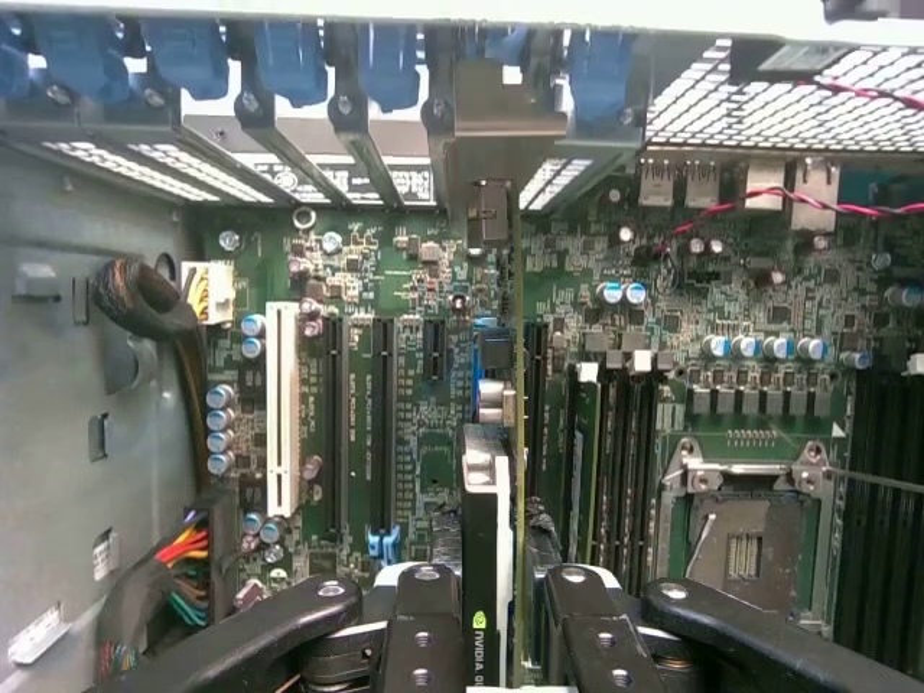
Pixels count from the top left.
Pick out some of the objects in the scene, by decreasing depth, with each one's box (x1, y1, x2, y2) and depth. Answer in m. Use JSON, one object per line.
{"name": "green motherboard", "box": [192, 176, 924, 624], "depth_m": 0.240}
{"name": "blue plastic clip", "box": [368, 524, 400, 566], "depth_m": 0.231}
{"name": "multicolored wire bundle", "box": [156, 513, 209, 627], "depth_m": 0.207}
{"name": "multicolored wire bundle", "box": [182, 267, 209, 321], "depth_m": 0.206}
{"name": "black cable bundle", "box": [97, 552, 173, 683], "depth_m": 0.176}
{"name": "multicolored wire bundle", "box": [98, 642, 139, 680], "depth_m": 0.173}
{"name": "black cable bundle", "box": [91, 257, 209, 491], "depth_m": 0.171}
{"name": "blue plastic clip", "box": [485, 26, 528, 66], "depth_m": 0.111}
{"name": "blue plastic clip", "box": [358, 25, 420, 113], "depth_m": 0.111}
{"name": "blue plastic clip", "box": [141, 19, 228, 100], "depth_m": 0.109}
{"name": "blue plastic clip", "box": [254, 22, 328, 107], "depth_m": 0.109}
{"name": "blue plastic clip", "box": [567, 30, 635, 126], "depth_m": 0.109}
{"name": "blue plastic clip", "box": [30, 13, 131, 104], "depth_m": 0.108}

